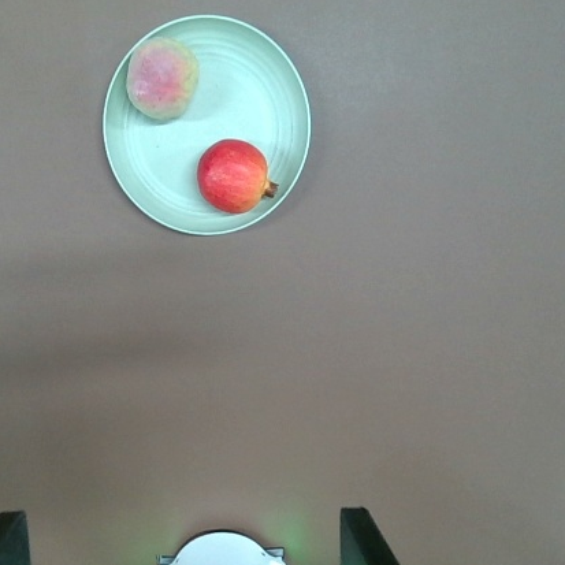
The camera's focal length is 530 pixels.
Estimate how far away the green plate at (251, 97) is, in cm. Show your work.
Real size ≈ 22.3 cm
Edge pixels: (103, 125), (309, 125)
Apparent size = 309 − 103 = 206 px
Depth = focal length × real size / apparent size = 530 × 22.3 / 206 = 57.4 cm
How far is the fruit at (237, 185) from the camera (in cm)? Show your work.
Real size ≈ 7.5 cm
Edge pixels: (216, 142), (249, 209)
Apparent size = √((249 − 216)² + (209 − 142)²) = 75 px
Depth = focal length × real size / apparent size = 530 × 7.5 / 75 = 53.0 cm
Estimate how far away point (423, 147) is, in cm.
59.8
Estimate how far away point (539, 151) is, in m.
0.600
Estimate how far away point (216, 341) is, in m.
0.669
